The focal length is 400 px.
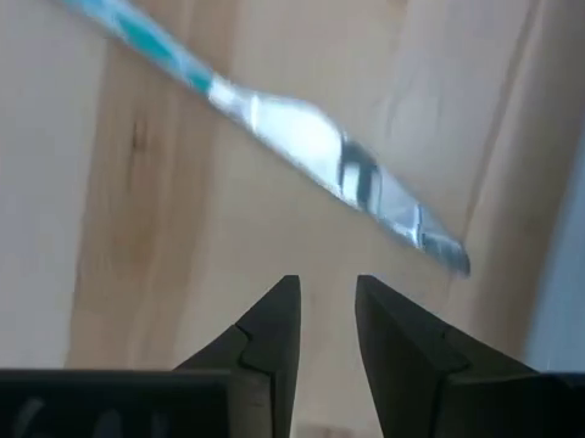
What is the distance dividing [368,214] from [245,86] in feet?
0.20

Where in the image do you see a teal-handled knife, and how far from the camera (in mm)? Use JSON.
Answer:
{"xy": [301, 134], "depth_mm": 132}

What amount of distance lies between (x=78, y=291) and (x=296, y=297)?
0.290 feet

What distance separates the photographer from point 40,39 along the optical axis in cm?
12.0

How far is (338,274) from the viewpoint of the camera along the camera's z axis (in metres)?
0.14

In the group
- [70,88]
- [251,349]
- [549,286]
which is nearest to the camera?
[251,349]

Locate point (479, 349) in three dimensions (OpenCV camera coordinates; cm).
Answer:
(3.1, 2.2, 6.5)

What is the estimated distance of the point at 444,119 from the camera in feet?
0.44

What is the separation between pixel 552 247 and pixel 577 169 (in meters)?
0.03

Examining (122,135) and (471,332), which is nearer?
(122,135)

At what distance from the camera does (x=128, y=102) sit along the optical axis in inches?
4.95

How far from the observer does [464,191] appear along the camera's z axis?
0.14 m

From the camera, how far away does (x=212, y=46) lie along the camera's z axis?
12.5 centimetres

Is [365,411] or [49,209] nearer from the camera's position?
[49,209]

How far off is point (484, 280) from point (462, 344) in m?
0.09

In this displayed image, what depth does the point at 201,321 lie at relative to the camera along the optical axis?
142mm

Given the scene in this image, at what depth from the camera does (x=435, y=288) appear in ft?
0.48

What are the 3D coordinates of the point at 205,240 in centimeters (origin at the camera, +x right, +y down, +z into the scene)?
(-3.0, 0.7, 13.7)
